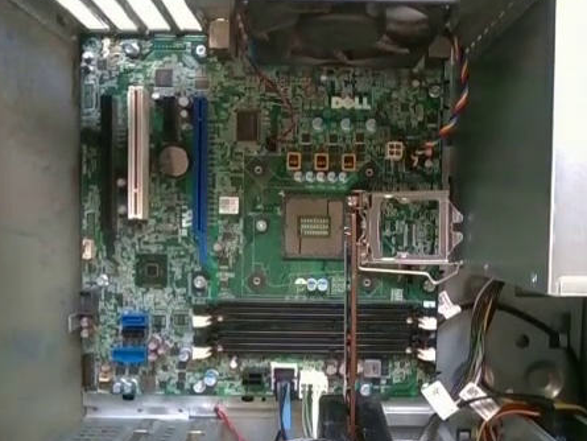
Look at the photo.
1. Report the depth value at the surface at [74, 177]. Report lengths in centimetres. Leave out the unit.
35.6
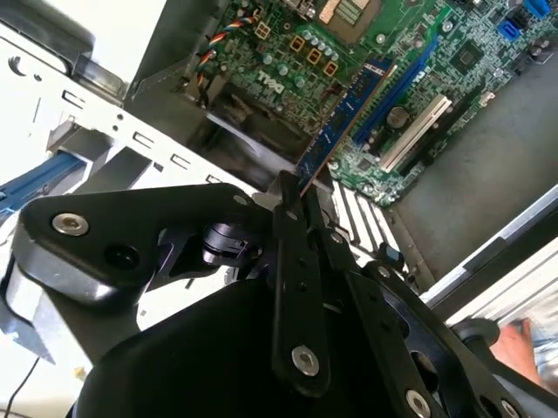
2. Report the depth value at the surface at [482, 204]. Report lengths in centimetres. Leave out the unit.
27.7
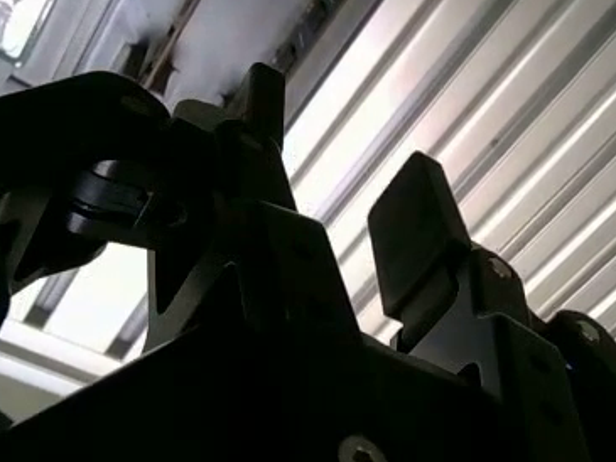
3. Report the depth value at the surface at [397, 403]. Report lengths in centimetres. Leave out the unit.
8.0
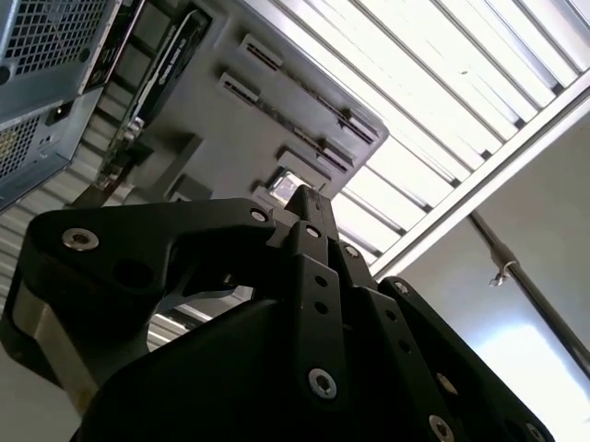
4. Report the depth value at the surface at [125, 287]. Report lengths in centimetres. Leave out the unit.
6.8
